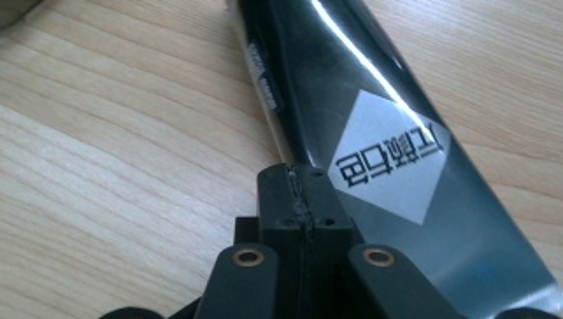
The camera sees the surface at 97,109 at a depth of 5.2 in.
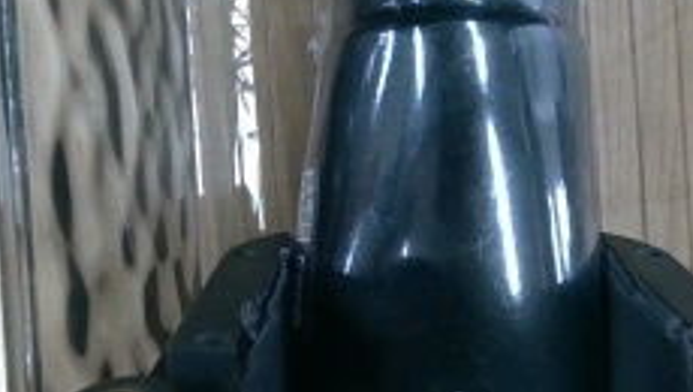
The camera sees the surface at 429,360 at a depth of 3.1 in.
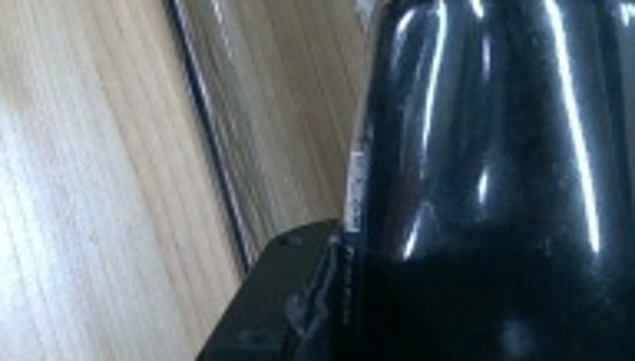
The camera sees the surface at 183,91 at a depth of 10.7 in.
